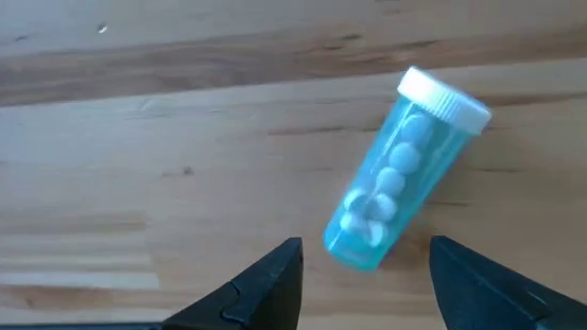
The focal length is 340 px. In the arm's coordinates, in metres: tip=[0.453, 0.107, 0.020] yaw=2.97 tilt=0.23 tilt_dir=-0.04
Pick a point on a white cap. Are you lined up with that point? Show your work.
White cap: pixel (439, 99)
Going straight down, the gripper lands at: (376, 235)
Error right in the picture ≈ 0.015 m
Error up in the picture ≈ 0.047 m
Picture right, in the arm's axes = (cos(yaw), sin(yaw)) = (cos(2.97), sin(2.97)) = (-0.985, 0.171)
Picture up, in the arm's axes = (-sin(yaw), cos(yaw)) = (-0.171, -0.985)
Move = error right × picture right + error up × picture up = 0.015 × (-0.985, 0.171) + 0.047 × (-0.171, -0.985) = (-0.023, -0.044) m
Goal = tip + move = (0.453, 0.107) + (-0.023, -0.044) = (0.430, 0.063) m
Length of the move = √((-0.023)² + (-0.044)²) = 0.050 m
Lined up (within 0.02 m)? 0.050 ≥ 0.02, so no
